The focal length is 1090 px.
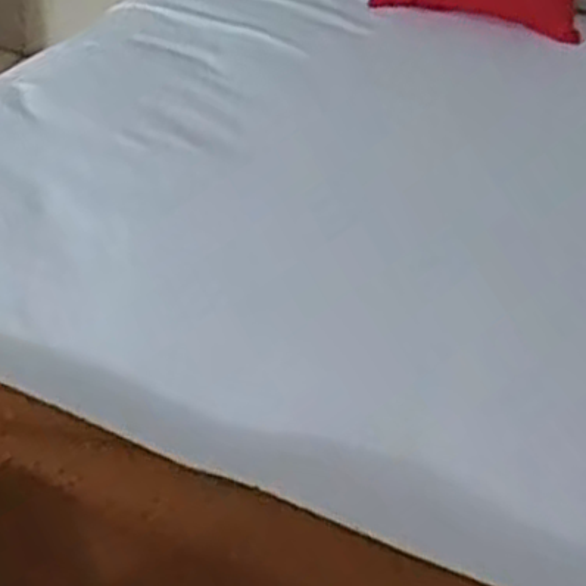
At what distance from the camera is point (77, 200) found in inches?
39.88

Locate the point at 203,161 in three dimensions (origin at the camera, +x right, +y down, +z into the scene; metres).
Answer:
(-0.090, -0.134, 1.104)

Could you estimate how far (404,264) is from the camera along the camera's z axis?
1144mm

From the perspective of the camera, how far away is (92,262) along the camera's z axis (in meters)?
0.966

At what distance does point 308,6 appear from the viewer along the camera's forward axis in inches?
55.33

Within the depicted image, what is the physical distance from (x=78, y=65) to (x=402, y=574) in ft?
2.674

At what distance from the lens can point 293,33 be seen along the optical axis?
1.353 metres

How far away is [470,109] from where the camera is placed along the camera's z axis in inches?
51.63

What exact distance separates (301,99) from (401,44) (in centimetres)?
17.3

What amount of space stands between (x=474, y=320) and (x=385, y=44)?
0.396 metres

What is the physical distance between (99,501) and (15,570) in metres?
0.065

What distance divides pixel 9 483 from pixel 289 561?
0.189 meters

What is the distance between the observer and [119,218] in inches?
39.70

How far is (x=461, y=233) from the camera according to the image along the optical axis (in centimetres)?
119.4

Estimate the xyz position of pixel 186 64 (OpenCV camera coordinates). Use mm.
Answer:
(-127, -273, 1292)

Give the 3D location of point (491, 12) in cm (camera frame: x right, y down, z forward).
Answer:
(25.8, -36.4, 138.8)

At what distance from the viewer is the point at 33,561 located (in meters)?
0.650
